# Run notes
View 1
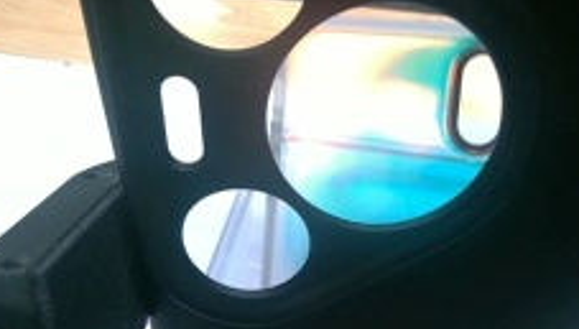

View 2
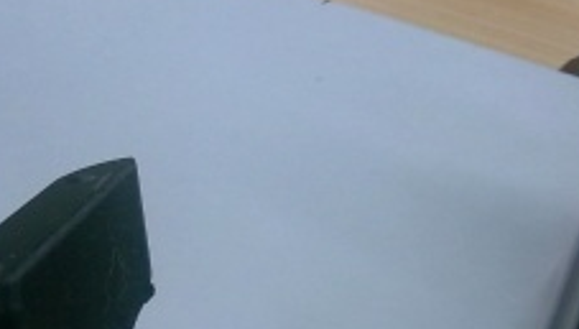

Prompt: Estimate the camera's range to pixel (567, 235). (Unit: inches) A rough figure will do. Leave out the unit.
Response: 8

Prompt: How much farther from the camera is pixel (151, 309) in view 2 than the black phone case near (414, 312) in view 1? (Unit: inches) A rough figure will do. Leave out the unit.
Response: 6

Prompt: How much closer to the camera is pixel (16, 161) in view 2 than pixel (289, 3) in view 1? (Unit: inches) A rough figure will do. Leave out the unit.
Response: 3

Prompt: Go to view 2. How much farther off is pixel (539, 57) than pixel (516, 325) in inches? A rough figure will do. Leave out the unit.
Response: 4

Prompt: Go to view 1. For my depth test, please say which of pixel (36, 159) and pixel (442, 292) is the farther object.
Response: pixel (36, 159)

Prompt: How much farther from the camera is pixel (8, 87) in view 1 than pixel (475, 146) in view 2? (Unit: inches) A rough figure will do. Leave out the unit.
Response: 3

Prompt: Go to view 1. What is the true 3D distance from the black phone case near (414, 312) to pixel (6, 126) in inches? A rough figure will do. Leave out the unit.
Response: 11

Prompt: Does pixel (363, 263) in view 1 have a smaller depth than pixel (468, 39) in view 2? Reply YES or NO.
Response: YES.

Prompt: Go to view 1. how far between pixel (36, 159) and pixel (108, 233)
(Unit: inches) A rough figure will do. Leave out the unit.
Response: 9

